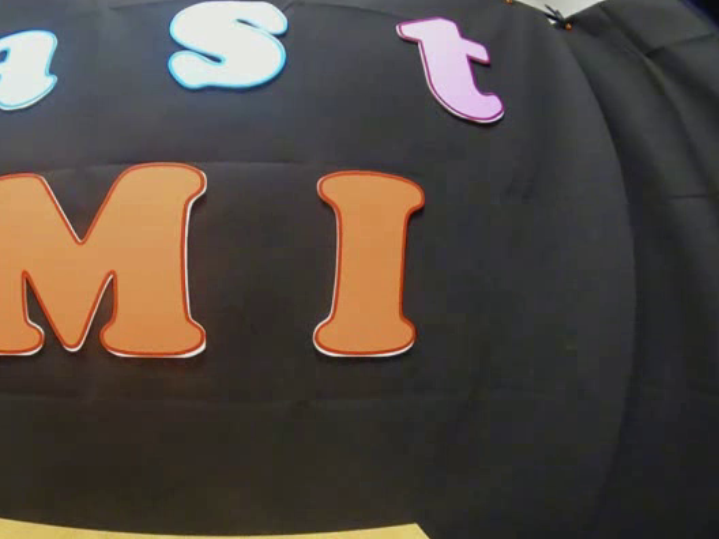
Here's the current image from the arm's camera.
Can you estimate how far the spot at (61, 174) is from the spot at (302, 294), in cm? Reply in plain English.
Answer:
The spot at (61, 174) lies at a distance from the spot at (302, 294) of about 39.8 cm.
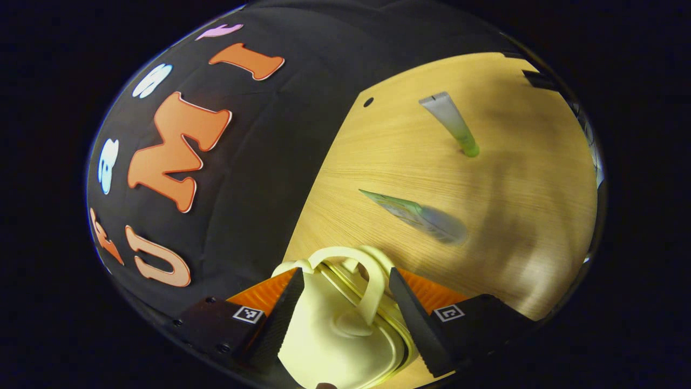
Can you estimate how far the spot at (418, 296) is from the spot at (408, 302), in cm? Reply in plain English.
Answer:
The spot at (418, 296) lies at a distance from the spot at (408, 302) of about 0.8 cm.
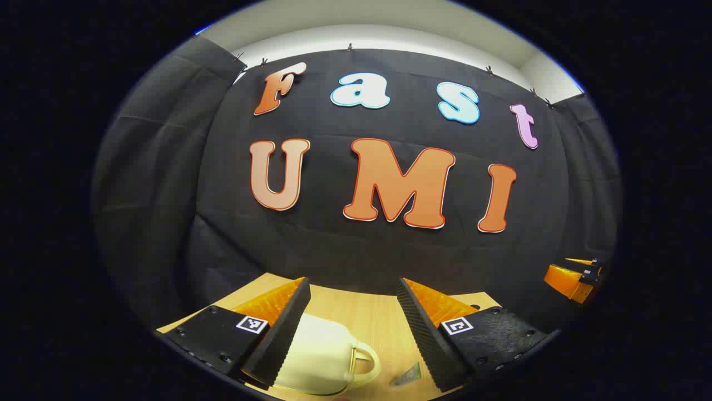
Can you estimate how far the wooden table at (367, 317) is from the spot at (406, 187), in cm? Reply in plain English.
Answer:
The wooden table at (367, 317) lies at a distance from the spot at (406, 187) of about 55.9 cm.
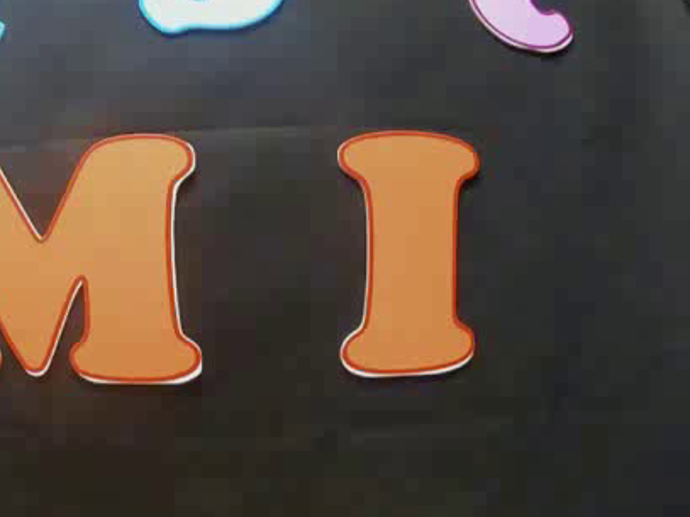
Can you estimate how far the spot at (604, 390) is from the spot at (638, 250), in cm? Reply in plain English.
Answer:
The spot at (604, 390) lies at a distance from the spot at (638, 250) of about 21.4 cm.
